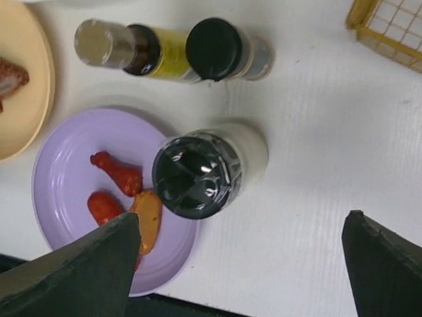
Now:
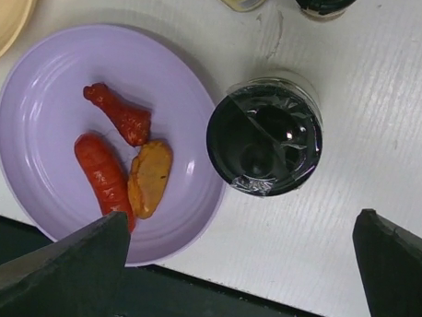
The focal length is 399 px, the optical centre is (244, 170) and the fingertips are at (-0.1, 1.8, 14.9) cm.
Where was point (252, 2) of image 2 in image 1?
[192, 76]
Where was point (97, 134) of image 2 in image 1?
[104, 190]
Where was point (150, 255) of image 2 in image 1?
[152, 285]
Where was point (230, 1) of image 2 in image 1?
[171, 79]
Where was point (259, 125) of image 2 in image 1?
[184, 166]
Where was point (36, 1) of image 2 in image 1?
[53, 98]
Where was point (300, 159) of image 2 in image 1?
[217, 188]
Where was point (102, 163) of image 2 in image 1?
[108, 212]
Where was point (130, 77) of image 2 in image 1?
[123, 144]
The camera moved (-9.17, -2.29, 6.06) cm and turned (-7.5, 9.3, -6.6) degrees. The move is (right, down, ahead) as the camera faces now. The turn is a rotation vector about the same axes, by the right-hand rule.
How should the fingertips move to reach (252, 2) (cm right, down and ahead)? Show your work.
In image 1: (192, 76)
Lens distortion: small
With the camera's turn undone = (192, 76) rotated by (7.5, -9.3, 6.6) degrees = (136, 5)
Shift in x = 136 - 252 = -116 px
Pixels from centre = 136 - 244 = -108 px
Depth = (focal length * move right - pixels from centre * move ahead) / shift = (399 * (-9.17) - (-108) * 6.06) / (-116) = (-3658.83 - (-654.48)) / (-116) = -3004.35 / (-116) = 25.9 cm
Right of the camera = (x - centre x) * depth / focal length = (252 - 244) * 25.9 / 399 = 0.5 cm
Down from the camera = (y - centre y) * depth / focal length = (2 - 170) * 25.9 / 399 = -10.9 cm
From the fingertips = (right, down, depth) - fingertips = (0.5, -10.9, 25.9) - (-0.1, 1.8, 14.9) = (0.6, -12.7, 11.0) cm
Between the fingers? no
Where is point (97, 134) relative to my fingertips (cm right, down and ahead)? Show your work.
In image 1: (104, 190)
Lens distortion: small
With the camera's turn undone = (104, 190) rotated by (7.5, -9.3, 6.6) degrees = (27, 116)
Shift in x = 27 - 97 = -70 px
Pixels from centre = 27 - 244 = -217 px
Depth = (focal length * move right - pixels from centre * move ahead) / shift = (399 * (-9.17) - (-217) * 6.06) / (-70) = (-3658.83 - (-1315.02)) / (-70) = -2343.81 / (-70) = 33.5 cm
Right of the camera = (x - centre x) * depth / focal length = (97 - 244) * 33.5 / 399 = -12.3 cm
Down from the camera = (y - centre y) * depth / focal length = (134 - 170) * 33.5 / 399 = -3.0 cm
From the fingertips = (right, down, depth) - fingertips = (-12.3, -3.0, 33.5) - (-0.1, 1.8, 14.9) = (-12.2, -4.8, 18.6) cm
Between the fingers? no
